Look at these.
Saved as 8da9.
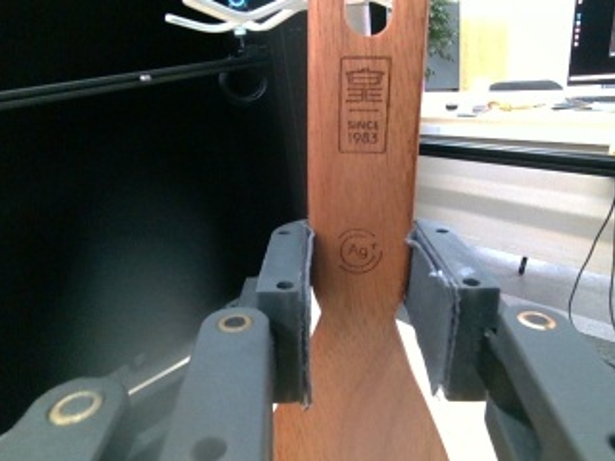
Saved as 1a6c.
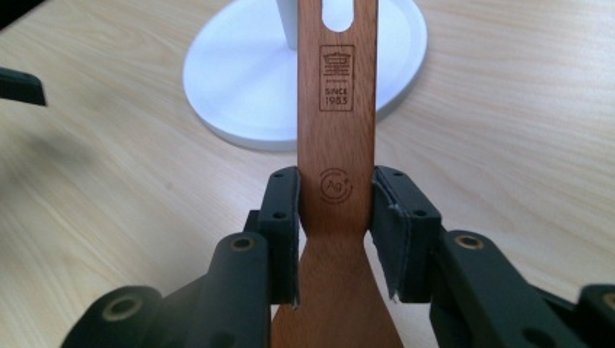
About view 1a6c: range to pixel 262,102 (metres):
0.24
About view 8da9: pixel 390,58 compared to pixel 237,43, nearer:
pixel 390,58
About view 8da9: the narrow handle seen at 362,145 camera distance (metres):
0.09
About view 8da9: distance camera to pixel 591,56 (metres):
1.44
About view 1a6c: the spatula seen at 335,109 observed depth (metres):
0.09
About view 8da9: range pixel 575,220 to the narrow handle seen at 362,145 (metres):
1.50
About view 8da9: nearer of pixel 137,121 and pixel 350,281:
pixel 350,281
